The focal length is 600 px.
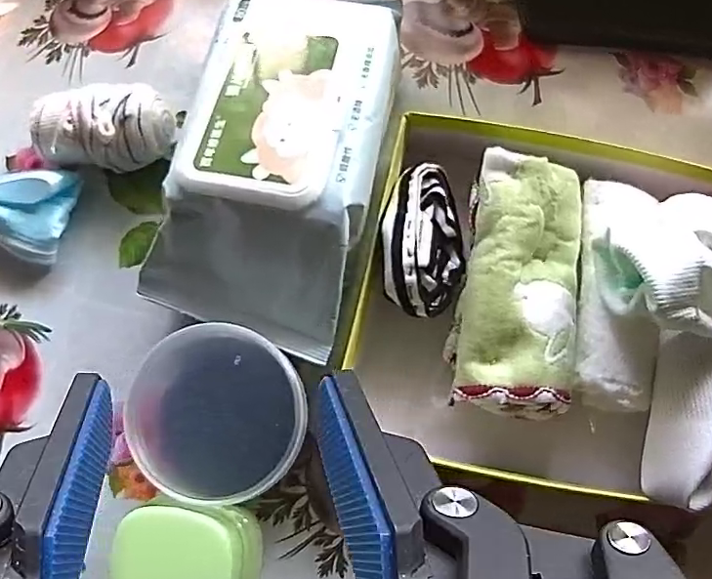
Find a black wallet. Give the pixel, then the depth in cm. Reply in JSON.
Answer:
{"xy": [632, 10], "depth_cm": 32.5}

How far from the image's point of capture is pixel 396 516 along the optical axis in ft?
0.272

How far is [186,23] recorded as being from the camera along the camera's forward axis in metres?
0.350

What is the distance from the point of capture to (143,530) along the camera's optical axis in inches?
8.06

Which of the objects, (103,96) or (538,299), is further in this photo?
(103,96)

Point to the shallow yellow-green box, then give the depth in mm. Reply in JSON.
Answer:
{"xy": [603, 158], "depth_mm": 274}

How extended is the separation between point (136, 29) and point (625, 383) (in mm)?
354

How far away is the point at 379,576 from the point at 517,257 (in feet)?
0.613

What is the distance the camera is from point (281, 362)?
22.2 cm

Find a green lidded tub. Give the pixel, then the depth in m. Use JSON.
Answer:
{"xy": [183, 561], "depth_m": 0.201}

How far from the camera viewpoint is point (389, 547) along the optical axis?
80 millimetres

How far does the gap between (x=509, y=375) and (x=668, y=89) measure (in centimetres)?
21.4

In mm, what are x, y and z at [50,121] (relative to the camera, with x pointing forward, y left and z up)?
(289, 165, 92)

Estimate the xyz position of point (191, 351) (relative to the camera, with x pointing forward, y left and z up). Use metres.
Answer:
(0.225, 0.063, -0.025)

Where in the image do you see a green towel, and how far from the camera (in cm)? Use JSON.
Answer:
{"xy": [515, 273], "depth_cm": 24.5}

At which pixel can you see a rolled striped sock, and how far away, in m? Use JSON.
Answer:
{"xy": [104, 127], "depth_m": 0.283}

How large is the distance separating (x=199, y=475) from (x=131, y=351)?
0.102 m

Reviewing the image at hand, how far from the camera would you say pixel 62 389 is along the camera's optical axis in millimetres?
283

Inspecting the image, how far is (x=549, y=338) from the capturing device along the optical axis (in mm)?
240

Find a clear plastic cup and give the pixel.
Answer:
[217, 410]

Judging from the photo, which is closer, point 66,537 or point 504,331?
point 66,537

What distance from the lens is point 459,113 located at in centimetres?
31.8

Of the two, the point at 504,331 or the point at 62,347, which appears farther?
the point at 62,347
